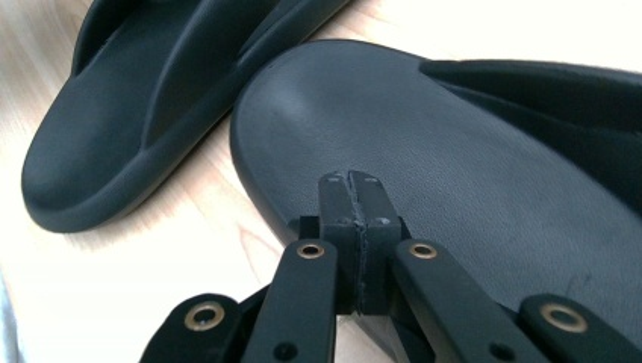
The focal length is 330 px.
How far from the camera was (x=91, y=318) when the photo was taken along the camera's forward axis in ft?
0.54

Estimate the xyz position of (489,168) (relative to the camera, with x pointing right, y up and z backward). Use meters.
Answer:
(0.059, 0.005, -0.113)

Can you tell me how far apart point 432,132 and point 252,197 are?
0.08 meters

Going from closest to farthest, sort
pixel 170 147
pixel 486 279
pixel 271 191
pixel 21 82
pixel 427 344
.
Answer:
pixel 427 344 < pixel 486 279 < pixel 271 191 < pixel 170 147 < pixel 21 82

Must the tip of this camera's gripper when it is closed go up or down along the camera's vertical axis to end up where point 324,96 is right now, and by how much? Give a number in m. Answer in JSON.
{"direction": "up", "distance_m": 0.047}

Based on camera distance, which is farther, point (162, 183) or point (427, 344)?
point (162, 183)

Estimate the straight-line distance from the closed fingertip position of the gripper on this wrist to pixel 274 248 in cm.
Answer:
5.1

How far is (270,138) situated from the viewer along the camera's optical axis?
0.15 m

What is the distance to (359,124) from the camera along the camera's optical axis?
0.454ft

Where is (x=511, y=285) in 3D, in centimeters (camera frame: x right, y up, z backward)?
(5.6, -3.0, -9.5)

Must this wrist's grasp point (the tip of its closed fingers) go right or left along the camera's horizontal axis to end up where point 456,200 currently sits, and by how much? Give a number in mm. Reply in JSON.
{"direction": "right", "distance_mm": 38}

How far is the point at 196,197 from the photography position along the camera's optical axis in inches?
6.63

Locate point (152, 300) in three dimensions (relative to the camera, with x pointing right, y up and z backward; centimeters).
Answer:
(-8.1, -5.7, -15.8)

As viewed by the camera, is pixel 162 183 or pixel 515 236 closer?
pixel 515 236

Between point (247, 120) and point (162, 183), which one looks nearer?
point (247, 120)

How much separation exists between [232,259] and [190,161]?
0.06 metres

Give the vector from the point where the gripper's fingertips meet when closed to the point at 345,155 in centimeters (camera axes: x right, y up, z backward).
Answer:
(0.2, 1.9, -2.2)

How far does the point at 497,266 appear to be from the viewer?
0.10 metres

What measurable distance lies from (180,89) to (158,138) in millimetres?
26

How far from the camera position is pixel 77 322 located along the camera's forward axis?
0.546 ft

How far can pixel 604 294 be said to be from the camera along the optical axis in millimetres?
89

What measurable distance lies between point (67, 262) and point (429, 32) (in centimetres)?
22.7

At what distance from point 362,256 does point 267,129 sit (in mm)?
87

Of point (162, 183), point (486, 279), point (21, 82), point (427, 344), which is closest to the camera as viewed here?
point (427, 344)

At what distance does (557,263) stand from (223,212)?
0.13m

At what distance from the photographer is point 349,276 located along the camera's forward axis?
0.08 meters

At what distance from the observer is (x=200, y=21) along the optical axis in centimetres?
13.0
